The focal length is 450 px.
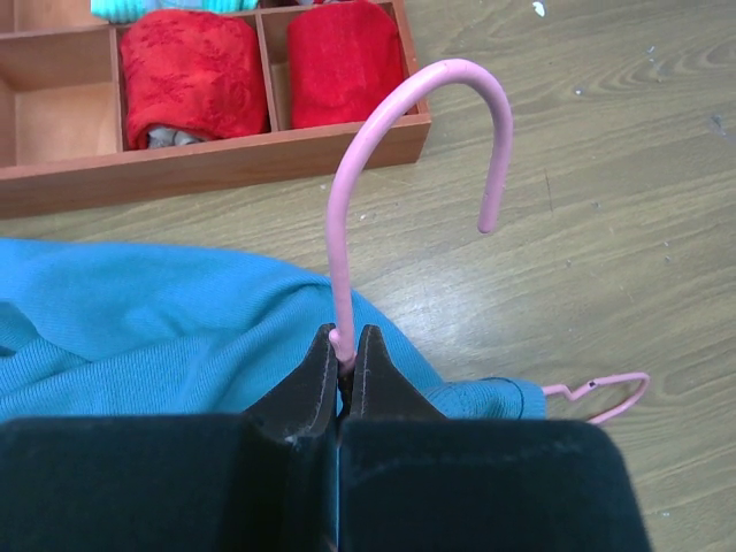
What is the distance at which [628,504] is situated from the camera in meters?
0.030

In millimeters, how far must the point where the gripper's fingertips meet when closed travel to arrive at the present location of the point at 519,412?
120

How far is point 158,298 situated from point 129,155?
0.265ft

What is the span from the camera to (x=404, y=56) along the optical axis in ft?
0.894

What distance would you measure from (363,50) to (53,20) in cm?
22.3

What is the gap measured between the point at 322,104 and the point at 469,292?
0.483 ft

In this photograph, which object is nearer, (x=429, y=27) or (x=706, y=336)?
(x=706, y=336)

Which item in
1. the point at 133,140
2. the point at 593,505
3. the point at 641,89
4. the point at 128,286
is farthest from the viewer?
the point at 641,89

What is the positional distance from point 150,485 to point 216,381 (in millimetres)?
207

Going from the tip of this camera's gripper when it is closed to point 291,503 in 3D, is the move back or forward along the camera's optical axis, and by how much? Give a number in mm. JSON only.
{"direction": "back", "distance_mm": 93}

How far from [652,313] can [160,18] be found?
0.351 meters

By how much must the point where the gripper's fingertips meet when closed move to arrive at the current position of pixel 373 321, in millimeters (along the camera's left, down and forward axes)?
(-7, 4, 102)

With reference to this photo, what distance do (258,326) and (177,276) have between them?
63 mm

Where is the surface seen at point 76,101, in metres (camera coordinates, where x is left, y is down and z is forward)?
(0.195, -0.117, 0.296)

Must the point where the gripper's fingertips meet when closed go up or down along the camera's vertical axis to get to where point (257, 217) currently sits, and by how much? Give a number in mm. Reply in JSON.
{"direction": "up", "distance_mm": 59}

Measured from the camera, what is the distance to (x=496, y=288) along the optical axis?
0.960 feet

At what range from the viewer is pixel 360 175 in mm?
303

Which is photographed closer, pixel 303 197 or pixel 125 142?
pixel 125 142

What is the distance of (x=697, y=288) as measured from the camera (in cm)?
30.3

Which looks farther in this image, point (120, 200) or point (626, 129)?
point (626, 129)

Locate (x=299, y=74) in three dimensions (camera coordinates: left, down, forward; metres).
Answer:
(0.043, -0.123, 0.271)

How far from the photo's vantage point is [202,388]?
0.223 metres

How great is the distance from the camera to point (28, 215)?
27.8cm

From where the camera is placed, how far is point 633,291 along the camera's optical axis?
29.9 centimetres

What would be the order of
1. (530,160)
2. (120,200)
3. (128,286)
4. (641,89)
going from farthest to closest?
(641,89) → (530,160) → (120,200) → (128,286)

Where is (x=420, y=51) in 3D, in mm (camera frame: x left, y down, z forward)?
(-36, -167, 330)

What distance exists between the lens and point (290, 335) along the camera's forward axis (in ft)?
0.820
